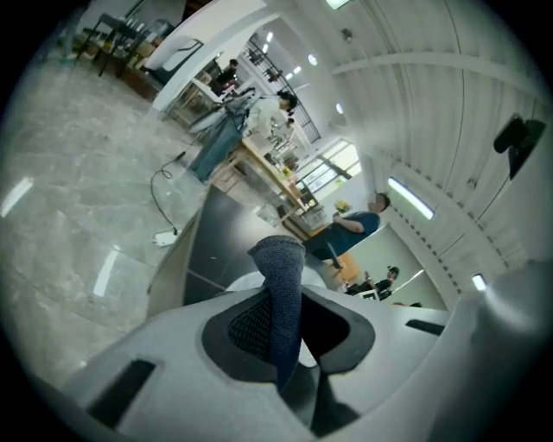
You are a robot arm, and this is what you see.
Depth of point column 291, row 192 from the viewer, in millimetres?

Point column 291, row 192 sits about 2066 millimetres away.

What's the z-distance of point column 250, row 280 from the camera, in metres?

0.199 metres, roughly.

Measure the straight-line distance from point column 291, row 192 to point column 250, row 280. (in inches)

Approximately 77.5 inches.

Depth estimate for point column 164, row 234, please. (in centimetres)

Its depth is about 80.8 centimetres.

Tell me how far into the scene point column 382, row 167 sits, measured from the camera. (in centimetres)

I'd say 301.1 centimetres.

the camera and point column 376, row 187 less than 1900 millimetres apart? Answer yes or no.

No

